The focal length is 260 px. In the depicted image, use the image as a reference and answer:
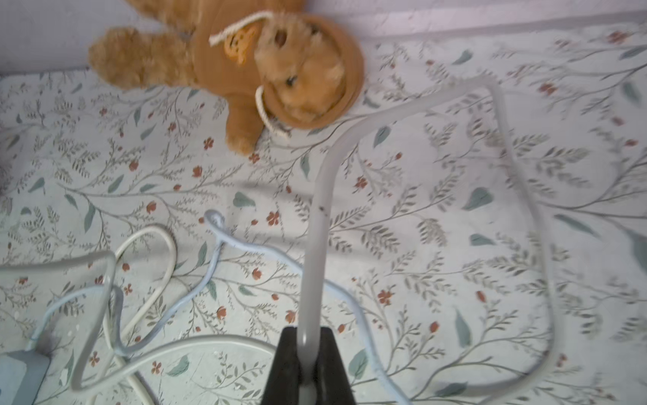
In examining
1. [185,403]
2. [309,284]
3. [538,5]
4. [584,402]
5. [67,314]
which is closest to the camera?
[309,284]

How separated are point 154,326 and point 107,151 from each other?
26.1cm

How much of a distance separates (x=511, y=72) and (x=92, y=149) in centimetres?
58.7

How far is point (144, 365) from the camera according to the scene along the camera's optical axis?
0.895ft

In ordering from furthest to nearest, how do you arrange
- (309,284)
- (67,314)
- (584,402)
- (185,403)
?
(67,314)
(185,403)
(584,402)
(309,284)

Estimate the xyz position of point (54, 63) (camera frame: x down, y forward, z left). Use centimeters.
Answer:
(-24.9, 45.2, 51.9)

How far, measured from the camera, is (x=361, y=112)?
0.322 meters

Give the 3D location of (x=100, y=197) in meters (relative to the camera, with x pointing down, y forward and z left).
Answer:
(-0.007, 0.347, 0.323)

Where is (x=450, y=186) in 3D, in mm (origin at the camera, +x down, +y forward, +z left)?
(-16, 280, -134)

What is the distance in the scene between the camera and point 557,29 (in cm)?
31.6

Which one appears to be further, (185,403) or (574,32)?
(574,32)

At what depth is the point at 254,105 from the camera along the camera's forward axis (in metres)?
0.295

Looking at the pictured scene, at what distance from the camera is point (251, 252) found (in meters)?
0.291

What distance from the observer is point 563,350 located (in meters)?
0.229

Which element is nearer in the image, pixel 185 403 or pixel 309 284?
pixel 309 284

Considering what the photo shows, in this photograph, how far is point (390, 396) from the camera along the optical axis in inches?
9.31

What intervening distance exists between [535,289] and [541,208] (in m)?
0.073

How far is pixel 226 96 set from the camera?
0.302 m

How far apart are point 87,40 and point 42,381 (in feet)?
1.577

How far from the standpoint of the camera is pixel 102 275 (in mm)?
311

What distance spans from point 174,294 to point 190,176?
0.141 metres

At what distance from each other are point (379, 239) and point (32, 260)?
1.552ft

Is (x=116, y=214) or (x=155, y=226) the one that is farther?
(x=116, y=214)
